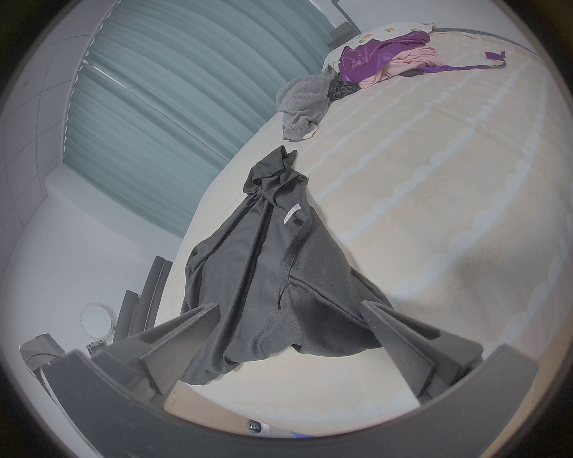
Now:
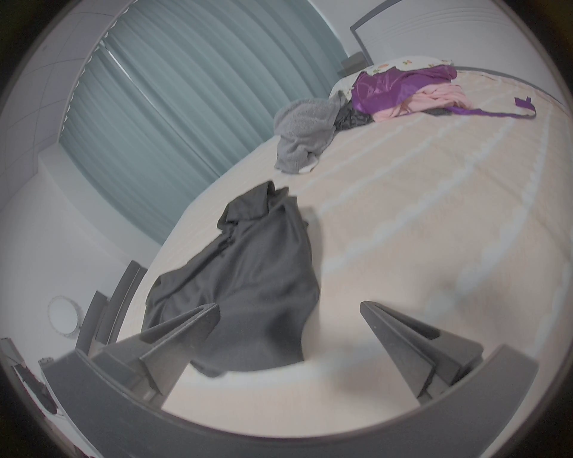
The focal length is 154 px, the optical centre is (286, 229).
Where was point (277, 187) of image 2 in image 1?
[288, 151]
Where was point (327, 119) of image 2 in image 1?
[321, 92]
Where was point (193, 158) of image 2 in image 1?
[201, 149]
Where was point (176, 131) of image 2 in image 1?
[180, 127]
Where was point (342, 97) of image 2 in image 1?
[331, 71]
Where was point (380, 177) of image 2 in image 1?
[362, 129]
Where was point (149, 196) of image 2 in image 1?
[164, 192]
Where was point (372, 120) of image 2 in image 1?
[359, 87]
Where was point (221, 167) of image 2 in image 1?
[228, 153]
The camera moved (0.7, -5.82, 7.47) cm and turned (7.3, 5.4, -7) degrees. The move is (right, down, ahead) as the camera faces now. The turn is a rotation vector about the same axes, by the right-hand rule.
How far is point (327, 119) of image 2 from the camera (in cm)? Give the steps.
In image 1: (321, 92)
Lens distortion: too large to triangulate
Depth ≈ 32.1 cm
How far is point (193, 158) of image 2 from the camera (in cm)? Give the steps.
In image 1: (201, 149)
Lens distortion: too large to triangulate
Depth ≈ 132.6 cm
